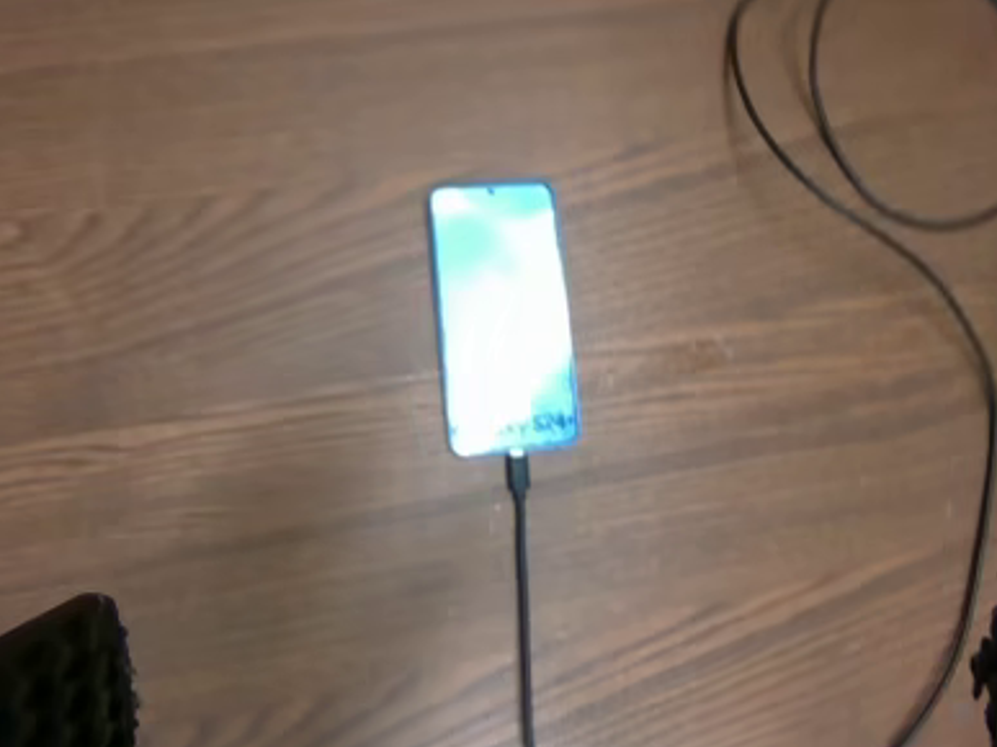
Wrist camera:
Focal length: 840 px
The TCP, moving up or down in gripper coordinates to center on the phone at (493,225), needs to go 8.2 cm down.
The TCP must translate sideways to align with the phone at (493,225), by 2.3 cm left.
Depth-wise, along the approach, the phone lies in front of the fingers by 40.3 cm.
